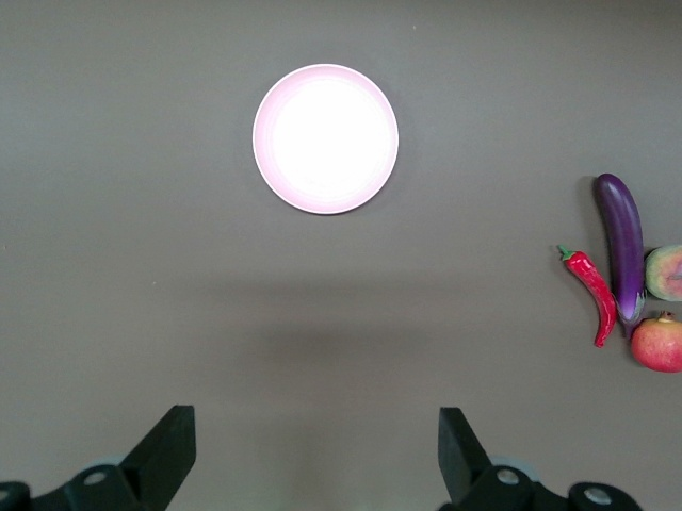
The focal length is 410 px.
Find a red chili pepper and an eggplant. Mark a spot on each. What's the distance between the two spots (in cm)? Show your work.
Red chili pepper: at (577, 261), depth: about 59.0 cm
Eggplant: at (616, 204), depth: about 56.4 cm
Offset across the image: about 8.8 cm
Depth offset = 59.0 - 56.4 = 2.6 cm
Straight-line distance = sqrt(offset across the image^2 + depth offset^2) = sqrt(8.8^2 + 2.6^2) = 9.2 cm
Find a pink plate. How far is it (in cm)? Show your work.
Location: (325, 127)
Edges: (273, 86), (378, 191)
Apparent size = sqrt((378 - 273)^2 + (191 - 86)^2) = 148 px
Real size: about 19.8 cm
Depth = focal length * real size / apparent size = 410 * 19.8 / 148 = 54.9 cm
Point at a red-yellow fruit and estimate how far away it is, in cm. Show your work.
Location: (656, 338)
Edges: (656, 319), (656, 371)
Apparent size = 371 - 319 = 52 px
Real size: about 7.6 cm
Depth = focal length * real size / apparent size = 410 * 7.6 / 52 = 59.9 cm
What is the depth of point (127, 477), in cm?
11.0
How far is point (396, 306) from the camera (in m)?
0.621
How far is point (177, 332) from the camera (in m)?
0.627
